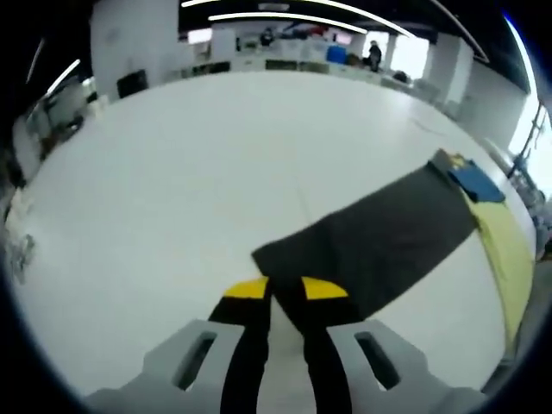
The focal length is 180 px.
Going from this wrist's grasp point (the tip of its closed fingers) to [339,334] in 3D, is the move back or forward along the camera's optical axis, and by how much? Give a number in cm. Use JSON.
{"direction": "back", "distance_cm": 6.9}

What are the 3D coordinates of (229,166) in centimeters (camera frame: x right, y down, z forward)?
(-6.0, -3.9, 19.8)

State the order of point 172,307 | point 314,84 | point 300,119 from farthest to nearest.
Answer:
point 314,84
point 300,119
point 172,307

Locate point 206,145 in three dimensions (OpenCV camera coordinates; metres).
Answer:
(-0.105, -0.077, 0.227)

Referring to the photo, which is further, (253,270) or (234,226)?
(234,226)

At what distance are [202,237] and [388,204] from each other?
18.5 cm

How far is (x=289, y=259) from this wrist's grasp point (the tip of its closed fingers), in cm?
1.2

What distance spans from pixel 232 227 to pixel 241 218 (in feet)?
0.038

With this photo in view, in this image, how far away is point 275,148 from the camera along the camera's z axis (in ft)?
0.743

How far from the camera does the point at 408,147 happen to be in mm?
282

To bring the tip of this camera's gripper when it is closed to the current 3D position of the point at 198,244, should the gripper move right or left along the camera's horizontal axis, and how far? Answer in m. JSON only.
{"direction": "left", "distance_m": 0.065}

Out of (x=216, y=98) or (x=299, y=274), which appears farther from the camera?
(x=216, y=98)

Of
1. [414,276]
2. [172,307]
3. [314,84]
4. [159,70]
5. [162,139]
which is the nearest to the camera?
[172,307]

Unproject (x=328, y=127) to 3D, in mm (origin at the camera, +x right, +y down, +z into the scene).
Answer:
(76, -126, 286)

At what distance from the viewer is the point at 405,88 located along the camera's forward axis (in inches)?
69.95

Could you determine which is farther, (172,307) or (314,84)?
(314,84)

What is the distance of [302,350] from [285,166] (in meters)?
0.177

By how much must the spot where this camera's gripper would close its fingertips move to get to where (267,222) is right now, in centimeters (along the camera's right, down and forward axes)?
(-1.0, -3.4, 2.9)

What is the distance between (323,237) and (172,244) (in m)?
0.126

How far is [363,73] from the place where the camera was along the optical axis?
178.7cm

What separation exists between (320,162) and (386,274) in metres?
0.145

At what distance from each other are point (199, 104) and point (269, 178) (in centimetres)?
31.1

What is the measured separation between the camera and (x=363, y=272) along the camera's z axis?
0.409 feet

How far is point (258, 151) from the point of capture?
221 mm

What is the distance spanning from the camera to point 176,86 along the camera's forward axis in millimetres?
538

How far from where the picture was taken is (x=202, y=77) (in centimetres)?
63.3

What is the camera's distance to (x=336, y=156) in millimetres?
227
